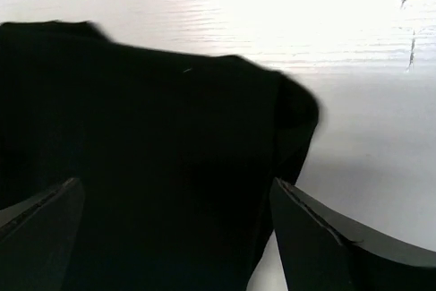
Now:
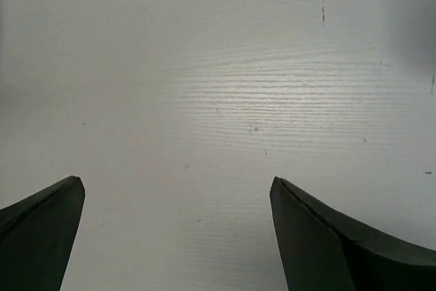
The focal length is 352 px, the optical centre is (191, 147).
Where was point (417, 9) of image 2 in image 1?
out of view
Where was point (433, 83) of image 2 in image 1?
out of view
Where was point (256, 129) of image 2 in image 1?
hidden
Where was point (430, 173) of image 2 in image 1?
out of view
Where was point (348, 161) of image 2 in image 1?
hidden
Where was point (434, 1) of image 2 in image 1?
out of view
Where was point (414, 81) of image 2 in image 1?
out of view
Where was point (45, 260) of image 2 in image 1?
on the gripper
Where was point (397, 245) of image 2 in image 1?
on the gripper
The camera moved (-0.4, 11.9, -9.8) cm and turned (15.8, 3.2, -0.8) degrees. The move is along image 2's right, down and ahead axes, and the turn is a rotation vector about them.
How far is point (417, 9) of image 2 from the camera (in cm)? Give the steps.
Match in image 1: out of view, so can't triangulate
Depth by eye: about 27.6 cm
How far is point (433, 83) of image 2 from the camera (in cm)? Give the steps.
Match in image 1: out of view, so can't triangulate
Depth by eye: about 27.1 cm
